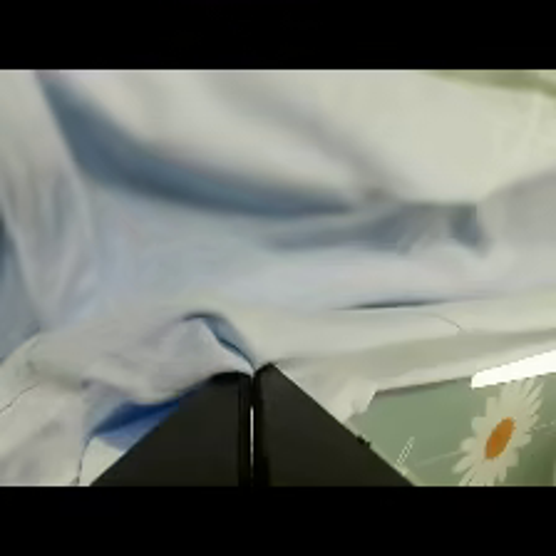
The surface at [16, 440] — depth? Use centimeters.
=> 24.1 cm
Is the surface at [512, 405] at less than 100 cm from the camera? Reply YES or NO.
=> YES
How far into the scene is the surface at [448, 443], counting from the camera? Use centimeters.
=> 46.5 cm
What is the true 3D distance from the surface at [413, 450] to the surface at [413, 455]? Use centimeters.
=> 0.5 cm
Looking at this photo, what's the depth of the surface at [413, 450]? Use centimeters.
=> 44.1 cm
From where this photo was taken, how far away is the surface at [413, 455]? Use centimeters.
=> 44.3 cm
